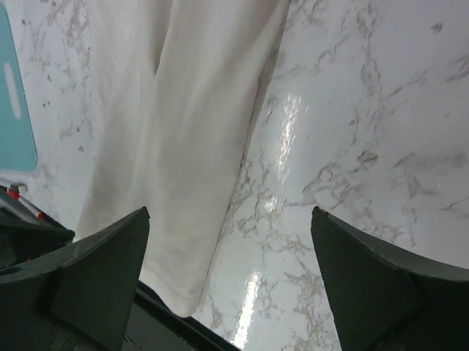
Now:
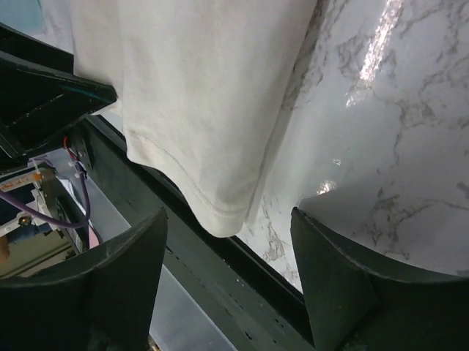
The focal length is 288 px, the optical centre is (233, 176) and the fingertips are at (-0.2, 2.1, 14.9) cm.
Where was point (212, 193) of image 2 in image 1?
[181, 289]
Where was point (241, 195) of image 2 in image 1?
[197, 288]
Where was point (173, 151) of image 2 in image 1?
[154, 267]
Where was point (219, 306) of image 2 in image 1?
out of view
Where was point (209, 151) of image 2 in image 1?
[178, 268]
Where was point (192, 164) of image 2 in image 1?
[167, 273]
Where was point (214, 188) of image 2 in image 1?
[182, 286]
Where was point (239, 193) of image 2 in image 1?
[197, 287]
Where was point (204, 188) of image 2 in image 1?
[176, 287]
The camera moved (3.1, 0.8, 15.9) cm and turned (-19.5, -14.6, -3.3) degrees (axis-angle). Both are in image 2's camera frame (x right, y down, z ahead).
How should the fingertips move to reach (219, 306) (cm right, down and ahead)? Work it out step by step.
In image 1: out of view, so can't triangulate
Depth ≈ 28.0 cm
Right of the camera ≈ -1.3 cm
Down from the camera ≈ 12.8 cm
Offset = (right, down, depth) − fingertips = (-1.3, 12.8, 28.0) − (-0.2, 2.1, 14.9) = (-1.1, 10.7, 13.1) cm
Is that point where the fingertips would close? no
